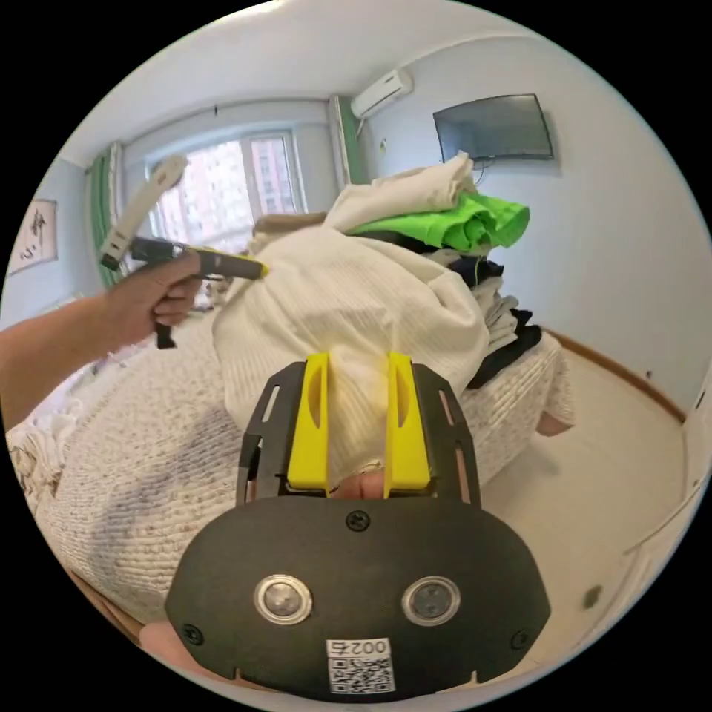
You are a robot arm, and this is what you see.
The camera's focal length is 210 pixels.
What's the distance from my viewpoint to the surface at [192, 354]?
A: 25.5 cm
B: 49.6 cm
B: 49.6 cm

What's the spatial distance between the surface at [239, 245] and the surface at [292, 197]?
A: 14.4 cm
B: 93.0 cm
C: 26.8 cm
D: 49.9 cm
B: 93.0 cm

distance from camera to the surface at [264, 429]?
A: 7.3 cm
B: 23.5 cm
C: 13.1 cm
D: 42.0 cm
A: 7.3 cm

